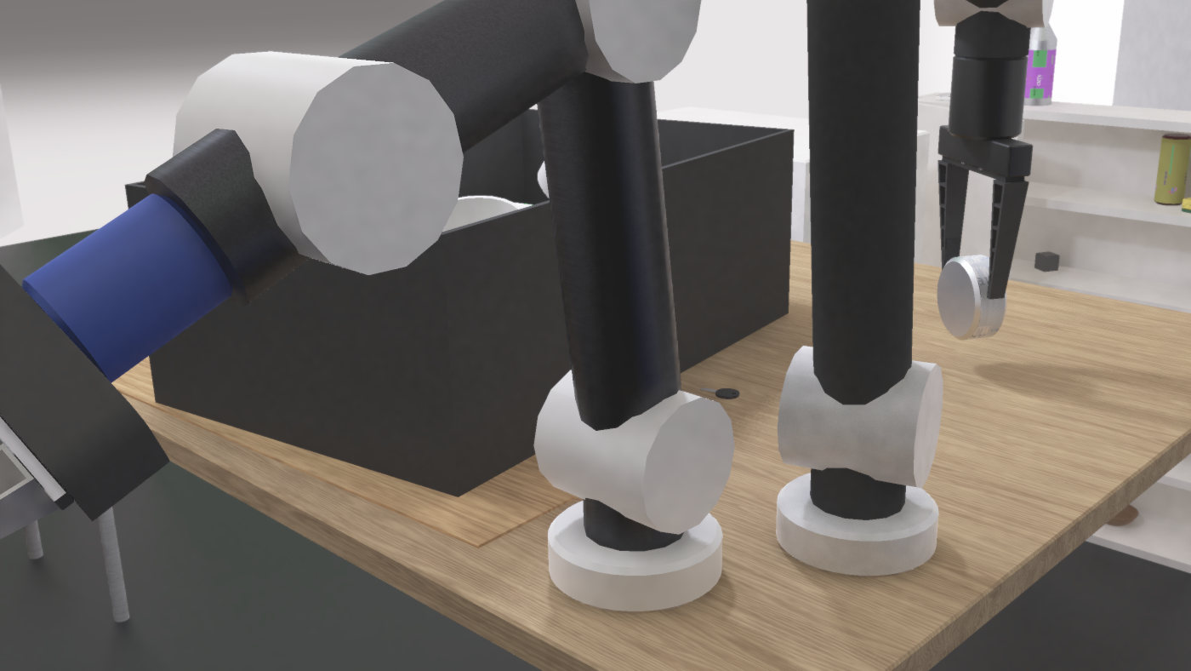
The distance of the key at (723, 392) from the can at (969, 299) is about 0.26 m.
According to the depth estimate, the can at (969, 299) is 1.21 m from the camera.
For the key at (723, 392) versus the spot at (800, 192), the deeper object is the spot at (800, 192).
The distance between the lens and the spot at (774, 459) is 1.06 m.
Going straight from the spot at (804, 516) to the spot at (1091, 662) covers 1.52 m.
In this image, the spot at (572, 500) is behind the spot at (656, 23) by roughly 0.29 m.
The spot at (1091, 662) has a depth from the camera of 2.14 m.
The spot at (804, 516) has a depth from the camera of 0.88 m.
